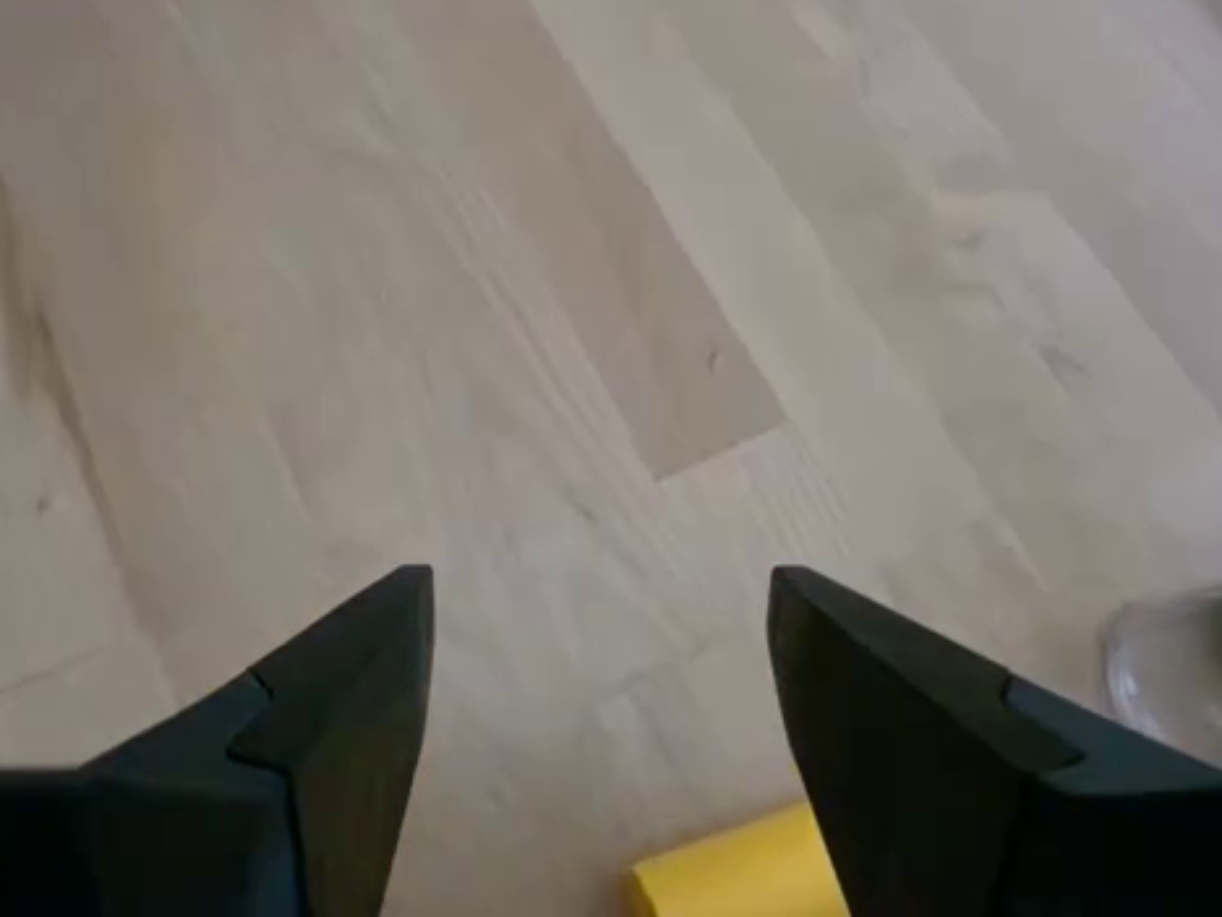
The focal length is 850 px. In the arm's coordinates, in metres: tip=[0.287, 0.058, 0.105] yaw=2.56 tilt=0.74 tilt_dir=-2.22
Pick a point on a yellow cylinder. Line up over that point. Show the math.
Yellow cylinder: at (753, 873)
Going straight down, the gripper lands at: (537, 692)
Error right in the picture ≈ 0.046 m
Error up in the picture ≈ -0.041 m
Picture right, in the arm's axes = (cos(yaw), sin(yaw)) = (cos(2.56), sin(2.56)) = (-0.836, 0.549)
Picture up, in the arm's axes = (-sin(yaw), cos(yaw)) = (-0.549, -0.836)
Move = error right × picture right + error up × picture up = 0.046 × (-0.836, 0.549) + (-0.041) × (-0.549, -0.836) = (-0.016, 0.060) m
Target = tip + move = (0.287, 0.058) + (-0.016, 0.060) = (0.271, 0.118) m
Distance to move = √((-0.016)² + 0.060²) = 0.062 m
Lined up before moving (within 0.02 m)? 0.062 ≥ 0.02, so no
